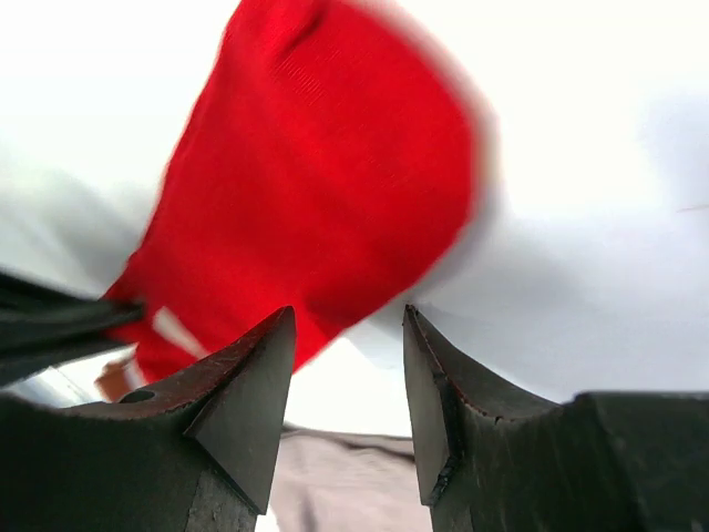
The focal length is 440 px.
The straight-line distance between the surface at column 675, row 72 and the surface at column 189, row 415 is 4.1 inches.
Of the surface at column 502, row 351 and the surface at column 189, row 415, the one nearer the lens is the surface at column 189, row 415.
Relative to the camera, the surface at column 120, row 356 is deeper than the surface at column 452, row 176 by 6.3 inches.
In the depth comparison of the surface at column 675, row 72 and the surface at column 31, row 328, the closer one is the surface at column 675, row 72.
From the lens, the surface at column 634, row 61 is about 3.3 inches away.
Between the surface at column 452, row 176 and the surface at column 502, row 351, the distance is 2.4 inches.
